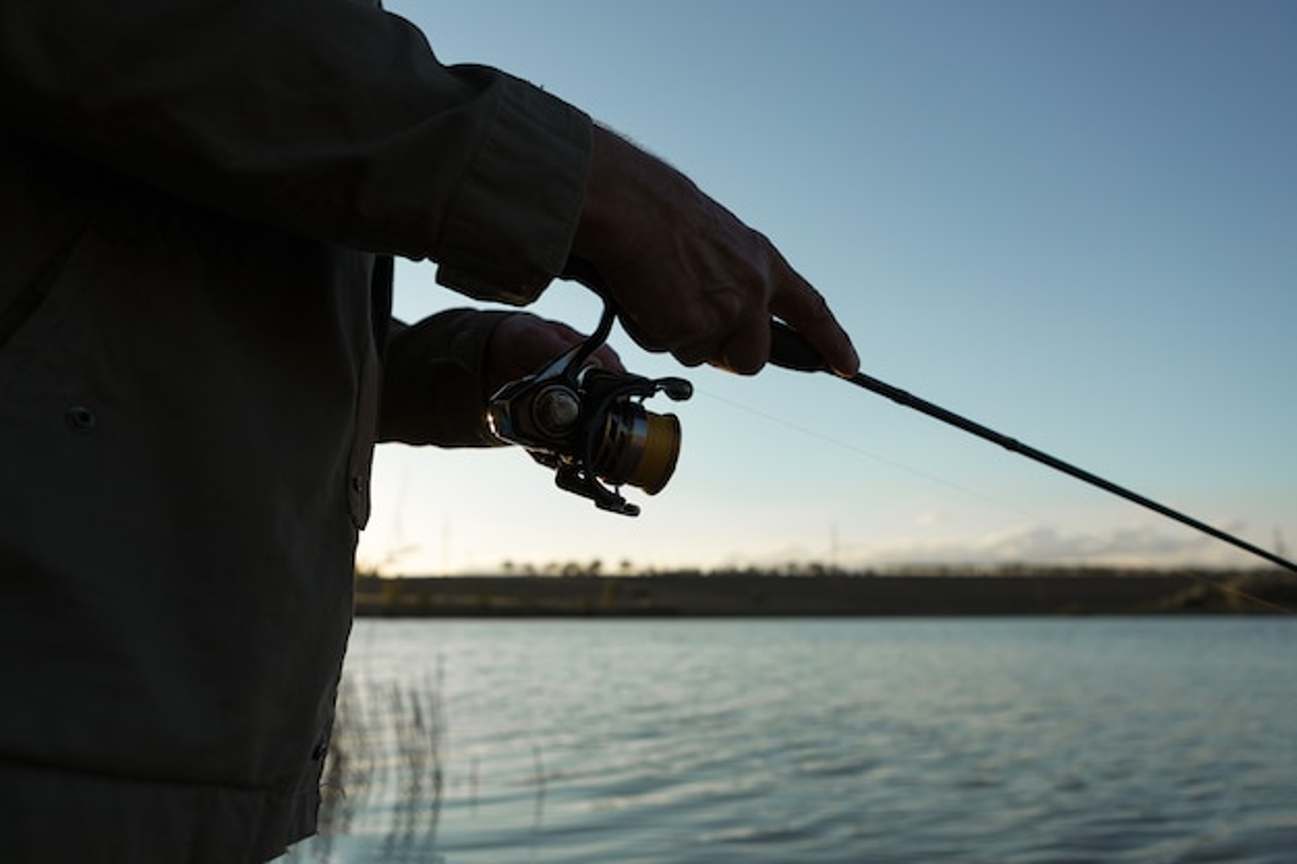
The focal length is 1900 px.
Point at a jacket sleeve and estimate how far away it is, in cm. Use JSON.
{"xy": [438, 380], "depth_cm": 123.8}
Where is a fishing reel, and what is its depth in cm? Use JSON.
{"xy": [593, 425], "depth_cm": 115.8}
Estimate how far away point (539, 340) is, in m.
1.242
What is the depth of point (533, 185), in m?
0.916
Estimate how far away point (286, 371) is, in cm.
93.6
